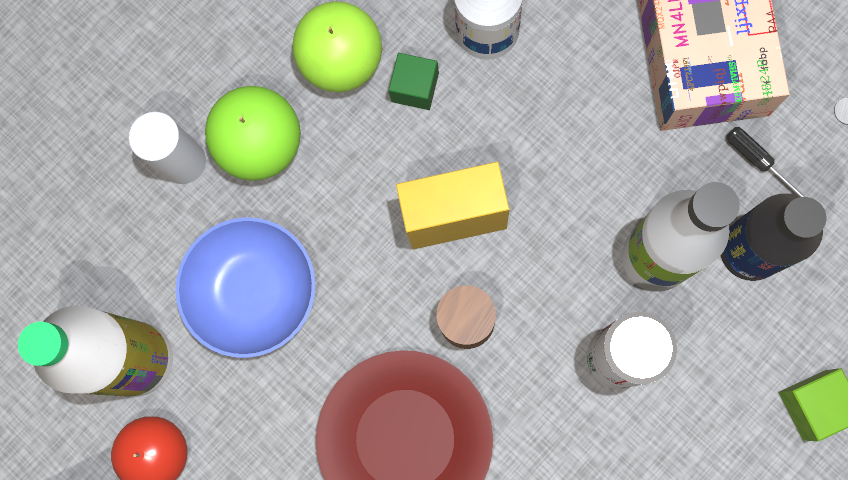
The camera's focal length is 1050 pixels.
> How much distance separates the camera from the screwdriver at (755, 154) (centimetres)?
90.3 cm
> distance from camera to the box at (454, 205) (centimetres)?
83.4 cm
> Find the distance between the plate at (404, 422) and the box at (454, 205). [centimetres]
19.6 cm
